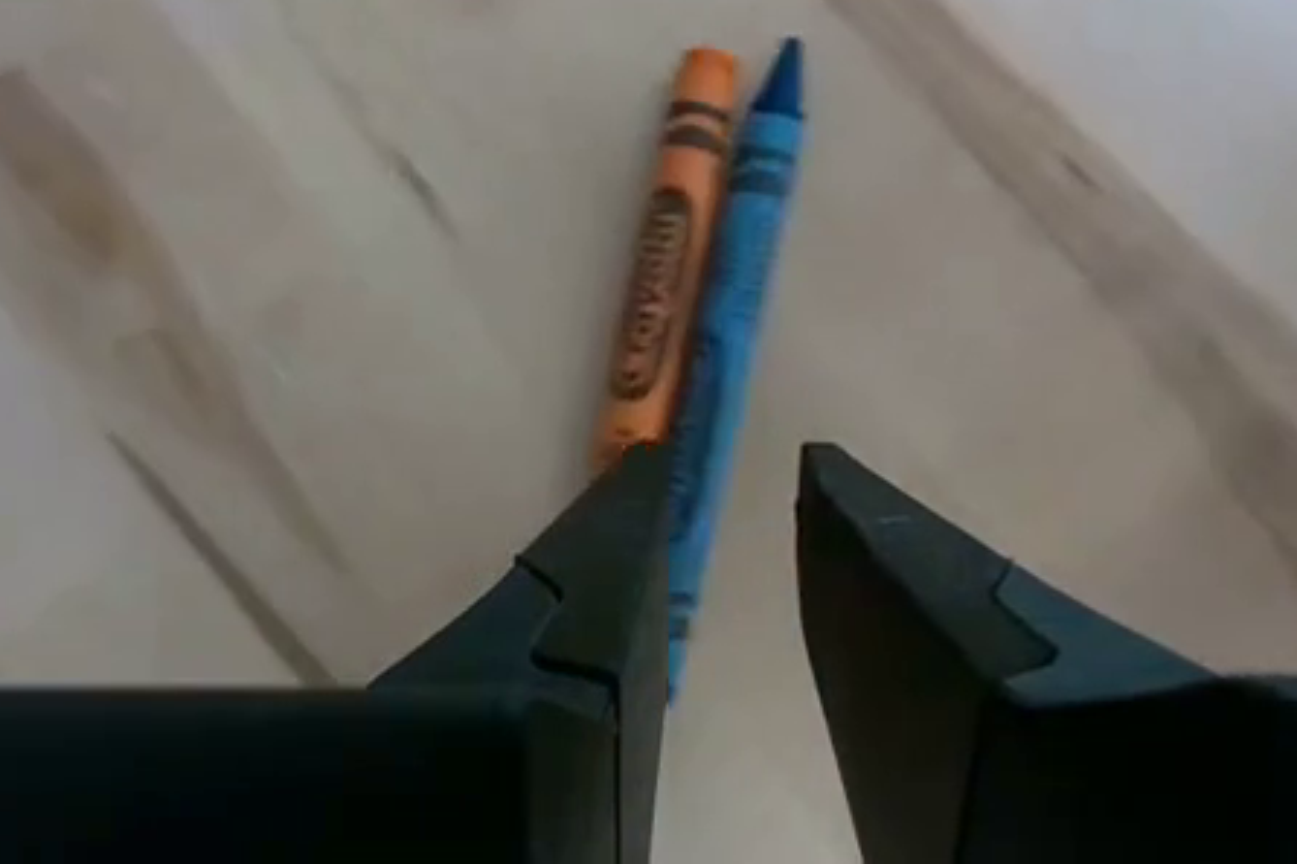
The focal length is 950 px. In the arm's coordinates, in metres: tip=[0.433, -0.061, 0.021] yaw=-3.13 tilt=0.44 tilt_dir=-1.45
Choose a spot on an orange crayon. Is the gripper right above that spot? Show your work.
Orange crayon: pixel (690, 161)
Spot straight below the gripper: (741, 484)
Error right in the image ~ -0.008 m
Error up in the image ~ 0.043 m
Image right, in the arm's axes = (cos(yaw), sin(yaw)) = (cos(-3.13), sin(-3.13)) = (-1.000, -0.012)
Image up, in the arm's axes = (-sin(yaw), cos(yaw)) = (0.012, -1.000)
Move = error right * image right + error up * image up = -0.008 * (-1.000, -0.012) + 0.043 * (0.012, -1.000) = (0.009, -0.043) m
Goal = tip + move = (0.433, -0.061) + (0.009, -0.043) = (0.442, -0.104) m
Distance to move = sqrt(0.009**2 + (-0.043)**2) = 0.044 m
Lined up (within 0.02 m)? 0.044 >= 0.02, so no
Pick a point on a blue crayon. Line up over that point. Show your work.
Blue crayon: pixel (769, 138)
Spot straight below the gripper: (741, 484)
Error right in the image ~ 0.004 m
Error up in the image ~ 0.047 m
Image right, in the arm's axes = (cos(yaw), sin(yaw)) = (cos(-3.13), sin(-3.13)) = (-1.000, -0.012)
Image up, in the arm's axes = (-sin(yaw), cos(yaw)) = (0.012, -1.000)
Move = error right * image right + error up * image up = 0.004 * (-1.000, -0.012) + 0.047 * (0.012, -1.000) = (-0.003, -0.047) m
Goal = tip + move = (0.433, -0.061) + (-0.003, -0.047) = (0.430, -0.108) m
Distance to move = sqrt((-0.003)**2 + (-0.047)**2) = 0.047 m
Lined up already (within 0.02 m)? 0.047 >= 0.02, so no
